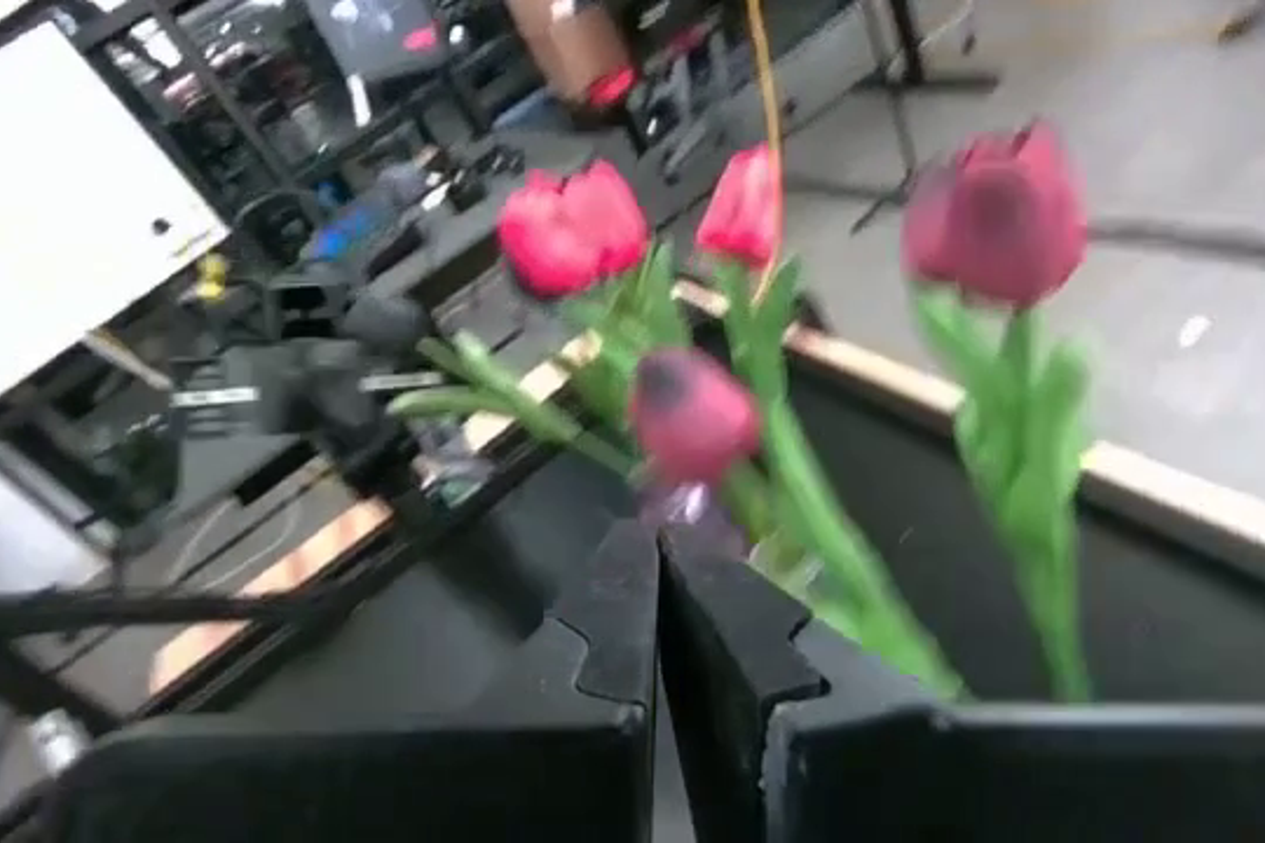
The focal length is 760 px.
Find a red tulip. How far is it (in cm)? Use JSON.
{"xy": [994, 218], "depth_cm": 18.7}
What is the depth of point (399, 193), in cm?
133.4
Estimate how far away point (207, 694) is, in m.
0.754
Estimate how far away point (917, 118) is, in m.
2.947
